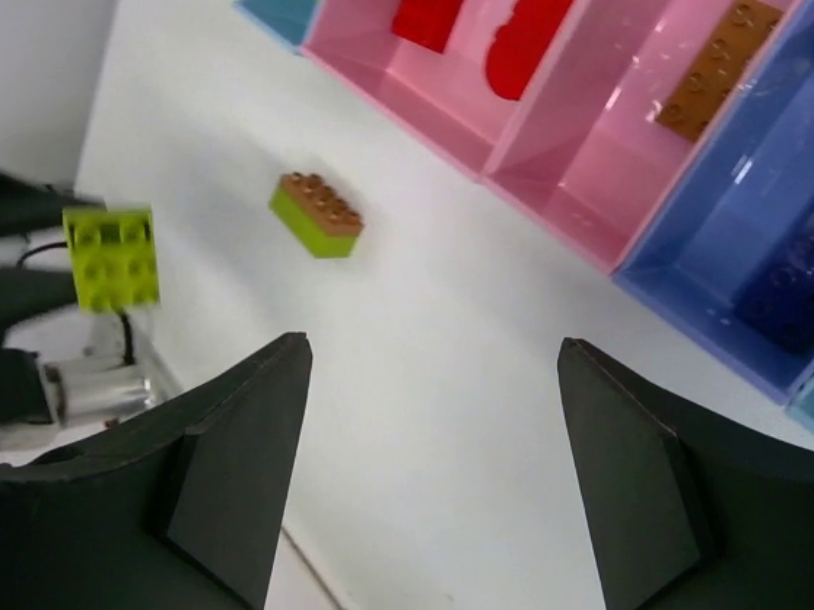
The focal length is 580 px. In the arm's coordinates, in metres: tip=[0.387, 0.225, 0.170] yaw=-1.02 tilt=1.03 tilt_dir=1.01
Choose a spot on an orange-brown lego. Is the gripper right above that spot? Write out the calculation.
Orange-brown lego: at (749, 22)
Going straight down, the gripper lands at: (641, 312)
Error right in the image ≈ 0.054 m
Error up in the image ≈ 0.129 m
Image right, in the arm's axes = (cos(yaw), sin(yaw)) = (cos(-1.02), sin(-1.02)) = (0.523, -0.852)
Image up, in the arm's axes = (-sin(yaw), cos(yaw)) = (0.852, 0.523)
Move = error right · image right + error up · image up = 0.054 · (0.523, -0.852) + 0.129 · (0.852, 0.523) = (0.138, 0.021) m
Target = tip + move = (0.387, 0.225) + (0.138, 0.021) = (0.525, 0.246) m
Length of the move = √(0.138² + 0.021²) = 0.140 m
Lined up (within 0.02 m)? 0.140 ≥ 0.02, so no
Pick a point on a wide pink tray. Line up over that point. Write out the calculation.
Wide pink tray: at (578, 151)
Going straight down, the gripper lands at: (641, 312)
Error right in the image ≈ -0.030 m
Error up in the image ≈ 0.085 m
Image right, in the arm's axes = (cos(yaw), sin(yaw)) = (cos(-1.02), sin(-1.02)) = (0.523, -0.852)
Image up, in the arm's axes = (-sin(yaw), cos(yaw)) = (0.852, 0.523)
Move = error right · image right + error up · image up = -0.030 · (0.523, -0.852) + 0.085 · (0.852, 0.523) = (0.057, 0.070) m
Target = tip + move = (0.387, 0.225) + (0.057, 0.070) = (0.444, 0.295) m
Length of the move = √(0.057² + 0.070²) = 0.090 m
Already lined up (within 0.02 m)? 0.090 ≥ 0.02, so no
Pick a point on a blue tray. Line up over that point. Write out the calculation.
Blue tray: at (801, 136)
Going straight down, the gripper lands at: (641, 312)
Error right in the image ≈ 0.072 m
Error up in the image ≈ 0.078 m
Image right, in the arm's axes = (cos(yaw), sin(yaw)) = (cos(-1.02), sin(-1.02)) = (0.523, -0.852)
Image up, in the arm's axes = (-sin(yaw), cos(yaw)) = (0.852, 0.523)
Move = error right · image right + error up · image up = 0.072 · (0.523, -0.852) + 0.078 · (0.852, 0.523) = (0.104, -0.021) m
Target = tip + move = (0.387, 0.225) + (0.104, -0.021) = (0.491, 0.204) m
Length of the move = √(0.104² + (-0.021)²) = 0.106 m
Already lined up (within 0.02 m)? 0.106 ≥ 0.02, so no
